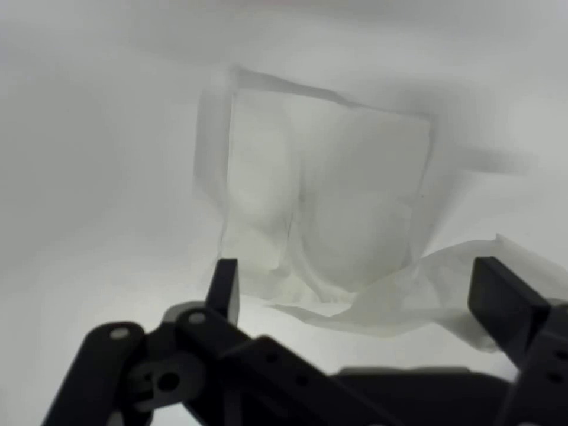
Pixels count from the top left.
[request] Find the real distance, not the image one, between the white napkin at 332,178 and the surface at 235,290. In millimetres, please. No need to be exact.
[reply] ~129mm
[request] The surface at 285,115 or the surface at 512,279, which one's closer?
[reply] the surface at 512,279
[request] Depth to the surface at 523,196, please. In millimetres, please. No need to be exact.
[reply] ~276mm
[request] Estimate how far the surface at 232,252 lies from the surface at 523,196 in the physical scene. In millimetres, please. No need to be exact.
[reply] ~186mm
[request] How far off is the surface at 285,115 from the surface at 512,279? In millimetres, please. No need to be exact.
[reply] ~147mm
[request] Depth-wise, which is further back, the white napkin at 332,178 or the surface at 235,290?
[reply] the white napkin at 332,178
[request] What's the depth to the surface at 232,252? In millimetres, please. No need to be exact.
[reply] ~261mm
